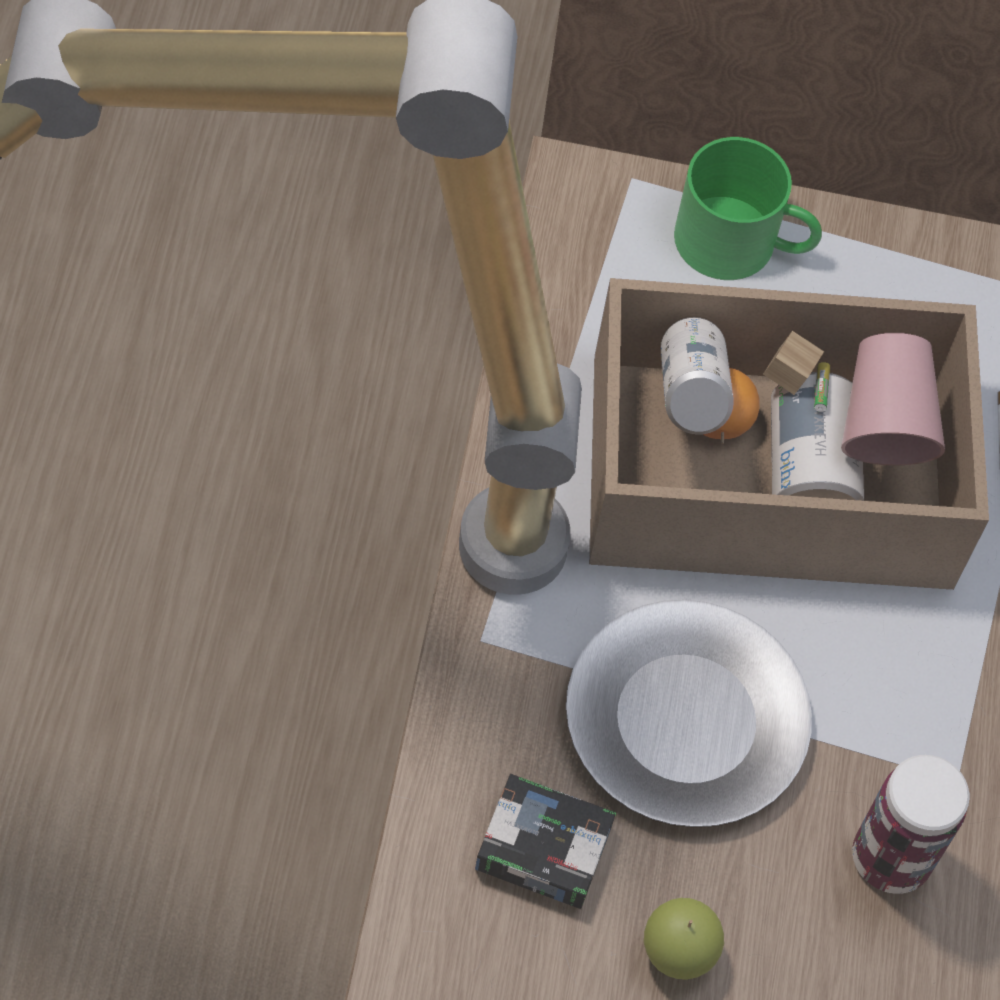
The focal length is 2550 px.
**How far would I have to move to get from the plate located at [689, 712] to the surface at [265, 287] in a straight line?**
1.42 m.

**Identify the one closer to the camera: the can located at [696, 376] or the surface at [265, 287].**
The can located at [696, 376].

**1 m — is the jar located at [910, 824] closer than that to the camera? (Y/N)**
N.

